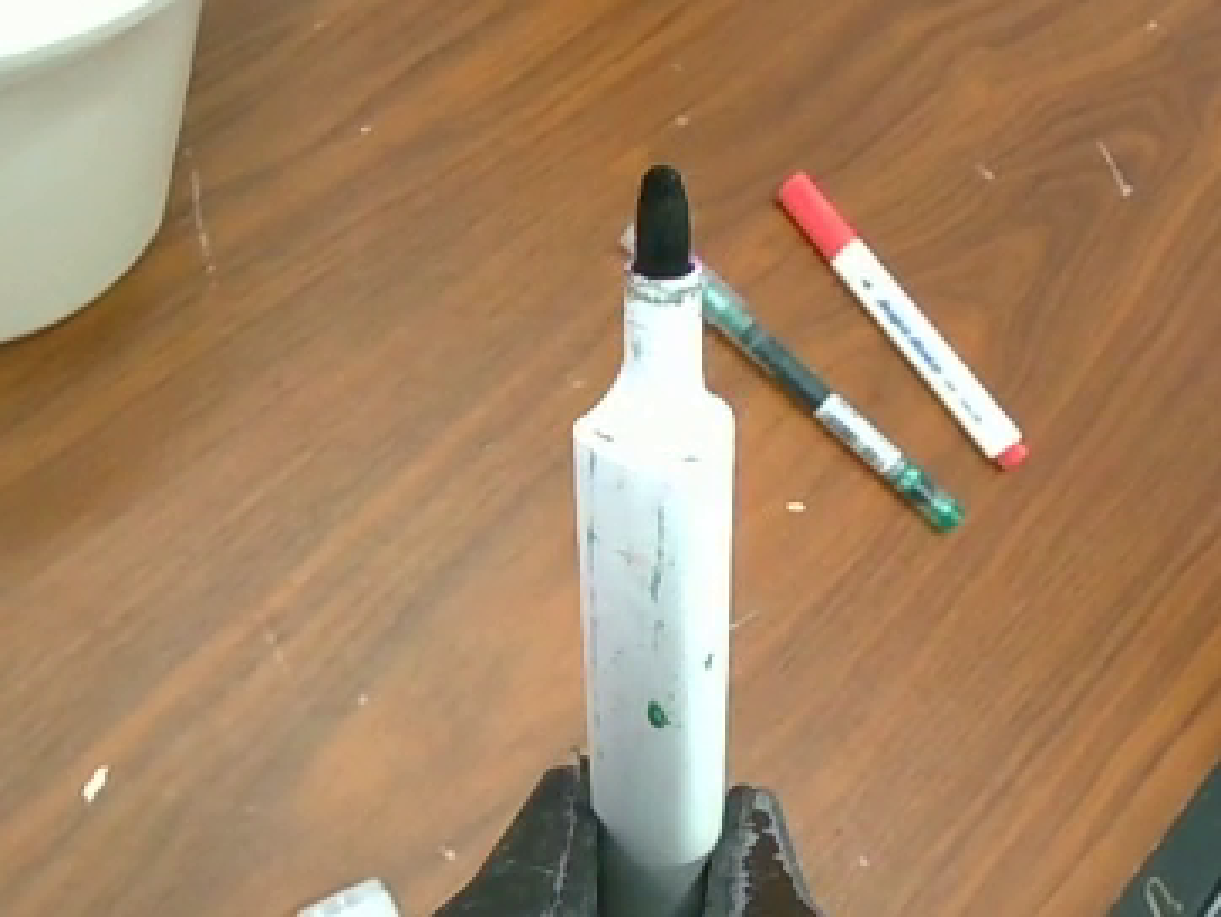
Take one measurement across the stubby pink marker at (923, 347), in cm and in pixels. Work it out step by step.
Real size: about 12.3 cm
Edge pixels: (786, 180), (1019, 464)
Apparent size = sqrt((1019 - 786)^2 + (464 - 180)^2) = 367 px
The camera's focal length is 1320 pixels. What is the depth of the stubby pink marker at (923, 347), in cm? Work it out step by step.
Depth = focal length * real size / apparent size = 1320 * 12.3 / 367 = 44.2 cm
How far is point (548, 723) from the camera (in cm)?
36.5
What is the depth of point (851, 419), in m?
0.421
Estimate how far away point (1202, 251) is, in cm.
51.7
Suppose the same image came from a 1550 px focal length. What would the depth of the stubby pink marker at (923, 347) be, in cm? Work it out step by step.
Depth = focal length * real size / apparent size = 1550 * 12.3 / 367 = 51.9 cm
